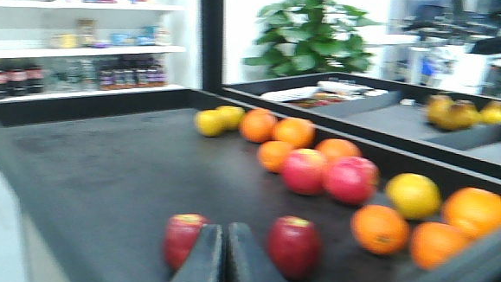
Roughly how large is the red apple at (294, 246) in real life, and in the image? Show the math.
Physical size ≈ 8.6 cm
Opposite edges: (294, 216), (294, 279)
Apparent size = 279 - 216 = 63 px
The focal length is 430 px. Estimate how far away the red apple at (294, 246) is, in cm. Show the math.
Distance from the camera = focal length × physical size / apparent size = 430 × 8.6 / 63 = 58.7 cm
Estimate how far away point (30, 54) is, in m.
2.720
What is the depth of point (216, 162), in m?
1.052
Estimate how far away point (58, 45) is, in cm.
289.1
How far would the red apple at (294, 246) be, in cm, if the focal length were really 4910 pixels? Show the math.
Distance from the camera = focal length × physical size / apparent size = 4910 × 8.6 / 63 = 670.3 cm
